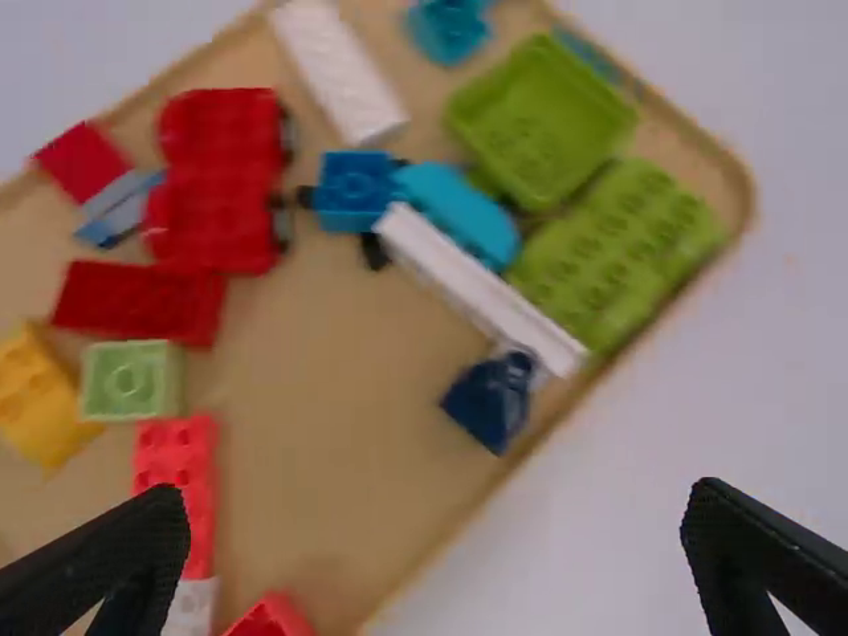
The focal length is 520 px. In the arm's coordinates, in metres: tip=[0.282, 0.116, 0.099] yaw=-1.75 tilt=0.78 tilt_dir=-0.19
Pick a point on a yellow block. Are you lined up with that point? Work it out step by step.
Yellow block: pixel (37, 398)
Going straight down, the gripper lands at: (432, 501)
Offset right in the image ≈ -0.165 m
Offset up in the image ≈ 0.041 m
Image right, in the arm's axes = (cos(yaw), sin(yaw)) = (cos(-1.75), sin(-1.75)) = (-0.178, -0.984)
Image up, in the arm's axes = (-sin(yaw), cos(yaw)) = (0.984, -0.178)
Move = offset right × image right + offset up × image up = -0.165 × (-0.178, -0.984) + 0.041 × (0.984, -0.178) = (0.070, 0.155) m
Goal = tip + move = (0.282, 0.116) + (0.070, 0.155) = (0.352, 0.271) m
Length of the move = √(0.070² + 0.155²) = 0.170 m
Lined up (within 0.02 m)? 0.170 ≥ 0.02, so no
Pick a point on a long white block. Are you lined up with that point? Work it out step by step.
Long white block: pixel (472, 280)
Going straight down, the gripper lands at: (432, 501)
Offset right in the image ≈ 0.016 m
Offset up in the image ≈ 0.086 m
Image right, in the arm's axes = (cos(yaw), sin(yaw)) = (cos(-1.75), sin(-1.75)) = (-0.178, -0.984)
Image up, in the arm's axes = (-sin(yaw), cos(yaw)) = (0.984, -0.178)
Move = offset right × image right + offset up × image up = 0.016 × (-0.178, -0.984) + 0.086 × (0.984, -0.178) = (0.082, -0.031) m
Goal = tip + move = (0.282, 0.116) + (0.082, -0.031) = (0.364, 0.085) m
Length of the move = √(0.082² + (-0.031)²) = 0.088 m
Lined up (within 0.02 m)? 0.088 ≥ 0.02, so no
